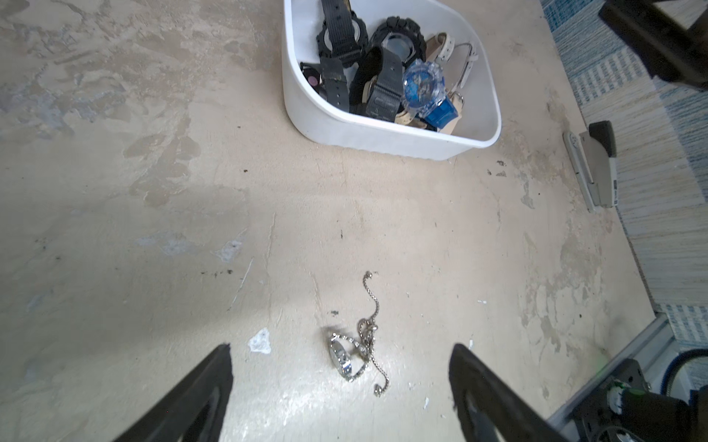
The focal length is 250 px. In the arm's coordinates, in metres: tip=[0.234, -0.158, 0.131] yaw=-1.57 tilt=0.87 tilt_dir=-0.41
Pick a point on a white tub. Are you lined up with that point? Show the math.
White tub: at (330, 126)
Where the gripper would land if it went straight down: (281, 326)
Error right in the picture ≈ 0.019 m
Error up in the picture ≈ 0.143 m
Picture right, in the arm's axes = (cos(yaw), sin(yaw)) = (cos(-1.57), sin(-1.57)) = (0.001, -1.000)
Picture up, in the arm's axes = (-sin(yaw), cos(yaw)) = (1.000, 0.001)
Move = error right * picture right + error up * picture up = 0.019 * (0.001, -1.000) + 0.143 * (1.000, 0.001) = (0.143, -0.019) m
Goal = tip + move = (0.234, -0.158) + (0.143, -0.019) = (0.377, -0.177) m
Distance to move = sqrt(0.143^2 + (-0.019)^2) = 0.144 m
Lined up (within 0.02 m)? 0.144 >= 0.02, so no
